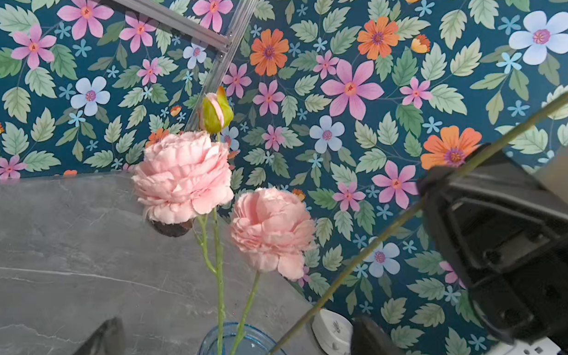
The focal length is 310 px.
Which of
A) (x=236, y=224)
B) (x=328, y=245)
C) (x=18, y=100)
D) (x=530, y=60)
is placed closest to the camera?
(x=236, y=224)

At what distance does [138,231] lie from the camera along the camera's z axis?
0.635 metres

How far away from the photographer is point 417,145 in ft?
2.369

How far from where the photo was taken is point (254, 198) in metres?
0.258

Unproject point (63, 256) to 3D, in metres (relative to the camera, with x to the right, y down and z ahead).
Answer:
(-0.377, 0.127, 0.488)

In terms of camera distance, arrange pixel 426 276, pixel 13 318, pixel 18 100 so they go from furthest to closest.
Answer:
pixel 426 276
pixel 18 100
pixel 13 318

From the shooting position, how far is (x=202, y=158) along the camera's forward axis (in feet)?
0.689

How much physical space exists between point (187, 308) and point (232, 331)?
30.9 cm

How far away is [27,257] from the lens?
0.447 meters

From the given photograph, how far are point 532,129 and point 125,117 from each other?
86.0cm

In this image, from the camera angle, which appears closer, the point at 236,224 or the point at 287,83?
the point at 236,224

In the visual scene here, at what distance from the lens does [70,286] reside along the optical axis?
45.4 cm

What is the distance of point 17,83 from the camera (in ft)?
1.602

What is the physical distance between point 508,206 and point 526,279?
5.2 cm

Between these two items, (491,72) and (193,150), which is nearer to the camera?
(193,150)

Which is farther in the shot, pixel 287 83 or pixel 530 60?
pixel 287 83

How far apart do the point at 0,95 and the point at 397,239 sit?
2.789ft

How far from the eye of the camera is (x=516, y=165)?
216 mm

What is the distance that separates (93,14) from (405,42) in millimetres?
650

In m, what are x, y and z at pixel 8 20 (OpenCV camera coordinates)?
(-0.447, -0.239, 0.431)

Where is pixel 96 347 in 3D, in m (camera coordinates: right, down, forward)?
(-0.048, 0.041, 0.075)

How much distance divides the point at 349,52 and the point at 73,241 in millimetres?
705

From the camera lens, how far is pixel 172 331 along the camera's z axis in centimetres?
50.3
